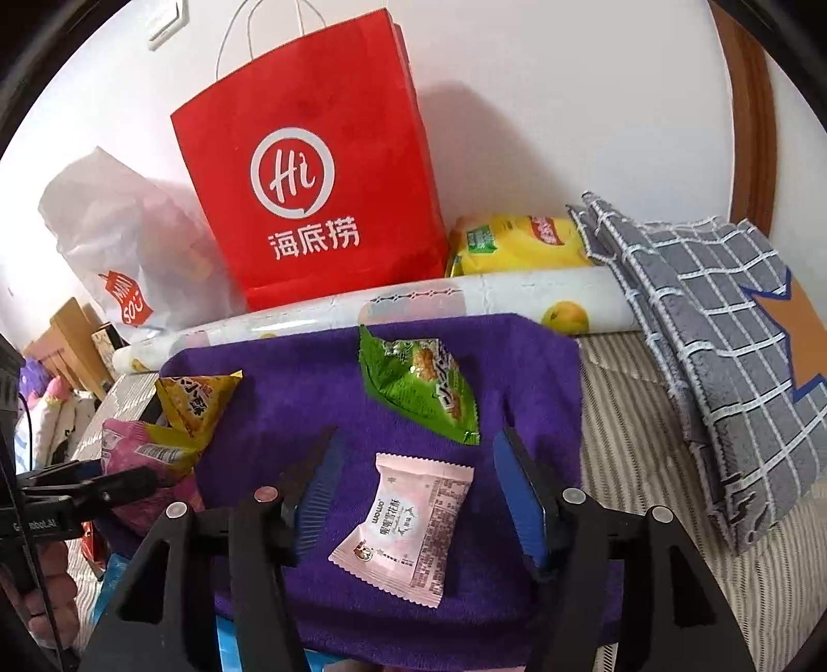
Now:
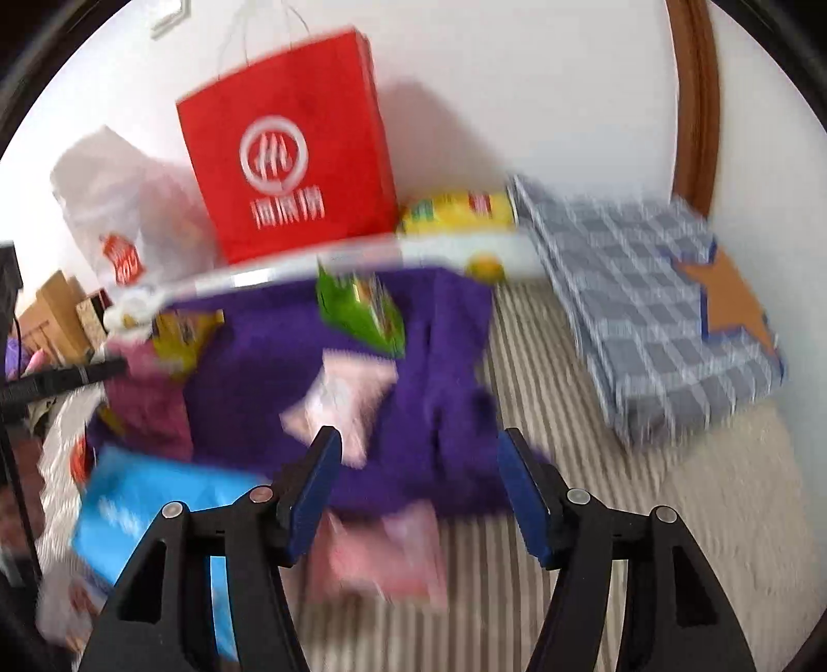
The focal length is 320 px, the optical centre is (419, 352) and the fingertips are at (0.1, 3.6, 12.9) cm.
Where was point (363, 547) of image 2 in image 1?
out of view
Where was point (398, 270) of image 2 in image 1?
[461, 319]
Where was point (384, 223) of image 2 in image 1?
[434, 256]
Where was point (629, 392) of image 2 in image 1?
[733, 472]
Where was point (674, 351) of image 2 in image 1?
[769, 412]
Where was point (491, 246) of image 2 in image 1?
[567, 283]
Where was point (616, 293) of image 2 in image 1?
[710, 337]
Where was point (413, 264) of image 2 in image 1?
[478, 310]
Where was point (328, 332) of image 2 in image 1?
[377, 408]
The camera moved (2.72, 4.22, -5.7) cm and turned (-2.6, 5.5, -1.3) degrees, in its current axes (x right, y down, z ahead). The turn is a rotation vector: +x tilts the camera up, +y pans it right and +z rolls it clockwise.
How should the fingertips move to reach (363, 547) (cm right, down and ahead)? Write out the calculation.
Match in image 1: out of view, so can't triangulate
Depth by eye ≈ 12.1 cm
Right of the camera ≈ -2.5 cm
Down from the camera ≈ 8.7 cm
Offset = (right, down, depth) - fingertips = (-2.5, 8.7, 12.1) - (0.1, 3.6, 12.9) = (-2.6, 5.1, -0.8) cm
Is that point where the fingertips would close? no
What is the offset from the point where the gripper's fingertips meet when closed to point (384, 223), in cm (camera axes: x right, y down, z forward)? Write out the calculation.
Match in image 1: (434, 256)
Lens distortion: too large to triangulate
Depth by eye ≈ 32.5 cm
Right of the camera ≈ -3.8 cm
Down from the camera ≈ -14.0 cm
Offset = (right, down, depth) - fingertips = (-3.8, -14.0, 32.5) - (0.1, 3.6, 12.9) = (-3.9, -17.6, 19.6) cm
Is that point where the fingertips would close? no
